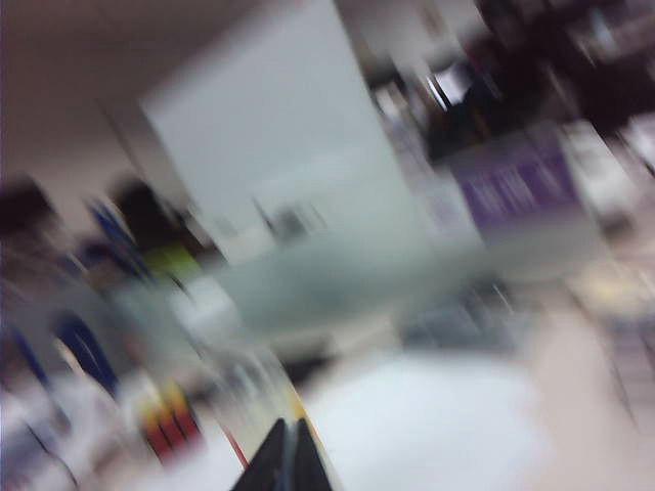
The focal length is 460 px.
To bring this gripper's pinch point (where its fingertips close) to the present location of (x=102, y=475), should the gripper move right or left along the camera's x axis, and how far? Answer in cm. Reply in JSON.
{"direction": "left", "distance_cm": 29.8}

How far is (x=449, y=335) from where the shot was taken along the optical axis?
1.801ft

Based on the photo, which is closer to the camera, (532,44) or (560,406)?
(560,406)

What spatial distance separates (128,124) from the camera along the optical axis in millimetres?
3394

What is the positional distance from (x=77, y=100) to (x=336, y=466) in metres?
3.441

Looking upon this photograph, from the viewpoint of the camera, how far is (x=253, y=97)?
82.3 cm

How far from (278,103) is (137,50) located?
3.129 meters

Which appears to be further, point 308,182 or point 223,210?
point 223,210

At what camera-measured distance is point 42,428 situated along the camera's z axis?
0.679 m

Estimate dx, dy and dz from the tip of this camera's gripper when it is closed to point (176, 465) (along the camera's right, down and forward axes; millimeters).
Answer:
(-181, 232, 472)

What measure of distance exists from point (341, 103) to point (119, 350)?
654 mm

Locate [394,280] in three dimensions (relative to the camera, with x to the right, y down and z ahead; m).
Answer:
(0.087, 0.053, 0.665)

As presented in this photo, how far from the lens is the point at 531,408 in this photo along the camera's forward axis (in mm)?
408

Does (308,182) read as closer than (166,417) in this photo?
No

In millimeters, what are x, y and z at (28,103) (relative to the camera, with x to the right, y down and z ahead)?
(-1949, -896, 2979)

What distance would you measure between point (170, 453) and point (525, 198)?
1.753 feet

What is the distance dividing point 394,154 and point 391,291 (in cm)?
21.7

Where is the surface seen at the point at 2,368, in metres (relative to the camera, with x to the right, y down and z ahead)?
(-0.647, 0.244, 0.910)

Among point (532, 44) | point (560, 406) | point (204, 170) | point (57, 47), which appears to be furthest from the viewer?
point (57, 47)

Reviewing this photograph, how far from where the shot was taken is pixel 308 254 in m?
0.708

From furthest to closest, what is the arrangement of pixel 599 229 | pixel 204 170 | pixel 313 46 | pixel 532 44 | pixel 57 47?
pixel 57 47, pixel 532 44, pixel 204 170, pixel 313 46, pixel 599 229

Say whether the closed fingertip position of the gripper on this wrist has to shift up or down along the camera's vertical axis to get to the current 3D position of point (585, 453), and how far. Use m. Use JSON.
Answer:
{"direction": "down", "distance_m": 0.117}

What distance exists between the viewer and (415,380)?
0.525 metres

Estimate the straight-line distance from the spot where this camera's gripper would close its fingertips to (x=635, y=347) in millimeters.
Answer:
332

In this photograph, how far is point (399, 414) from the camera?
47.9 centimetres

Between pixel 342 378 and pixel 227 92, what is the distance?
0.556m

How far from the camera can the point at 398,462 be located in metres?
0.415
